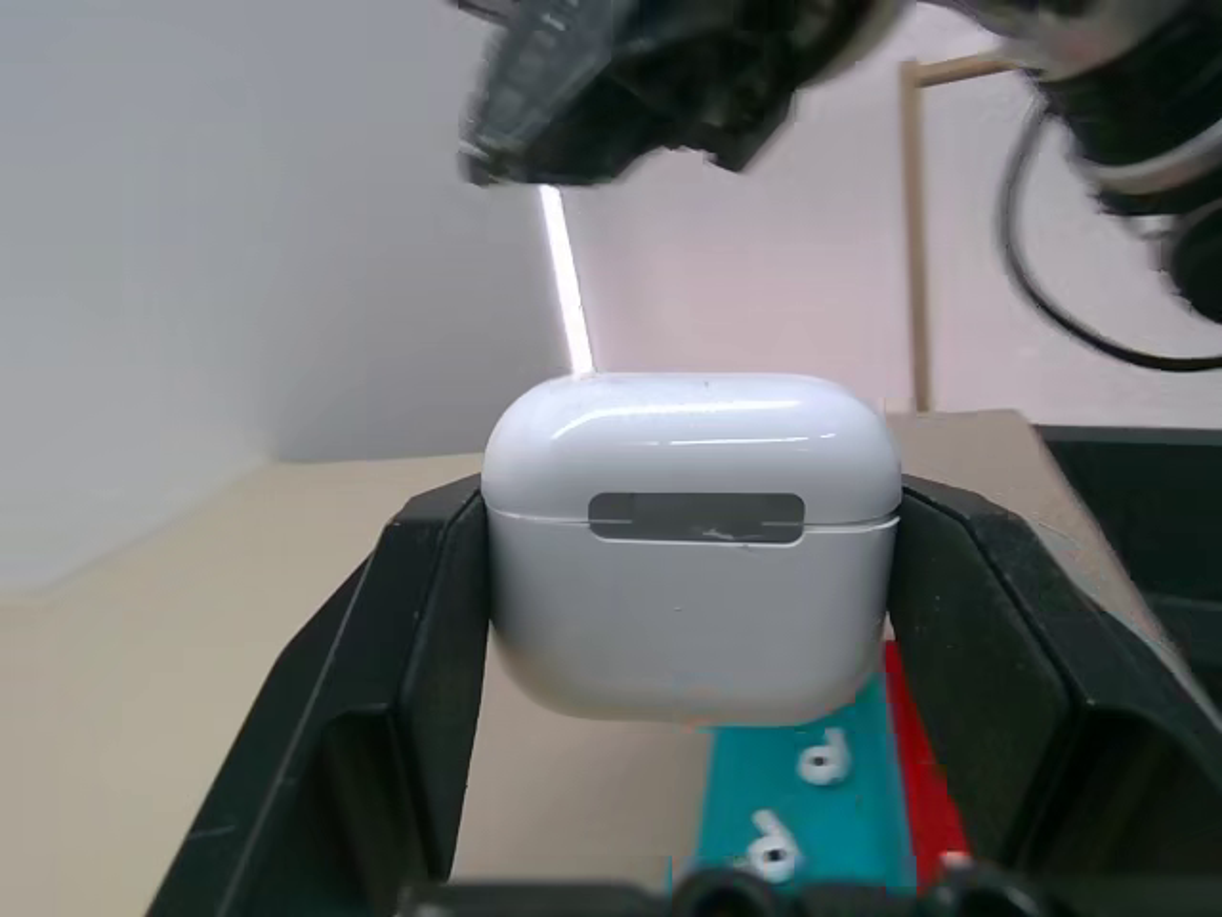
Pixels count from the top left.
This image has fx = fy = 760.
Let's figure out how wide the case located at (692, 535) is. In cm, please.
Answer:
4.6 cm
